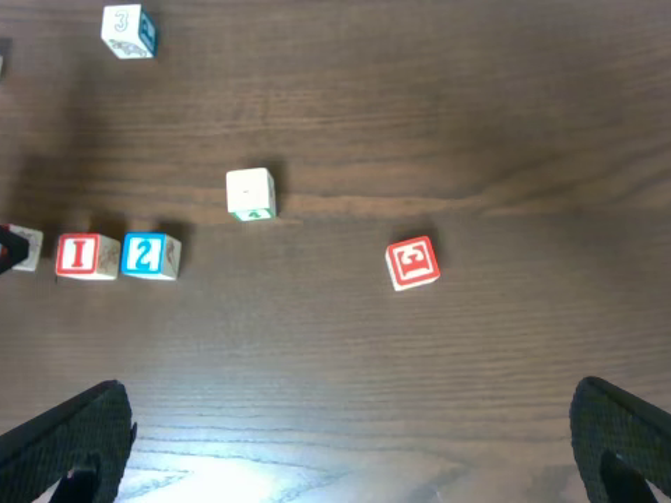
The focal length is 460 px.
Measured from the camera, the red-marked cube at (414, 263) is 30.9cm away.
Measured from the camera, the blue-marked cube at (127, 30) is 35.8cm away.
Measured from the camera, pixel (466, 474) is 31.0cm away.
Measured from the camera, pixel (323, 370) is 32.9cm away.
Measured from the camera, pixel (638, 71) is 35.6cm away.
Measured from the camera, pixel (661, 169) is 34.0cm away.
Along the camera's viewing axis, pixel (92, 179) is 36.8cm out.
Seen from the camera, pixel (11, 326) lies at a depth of 35.1cm.
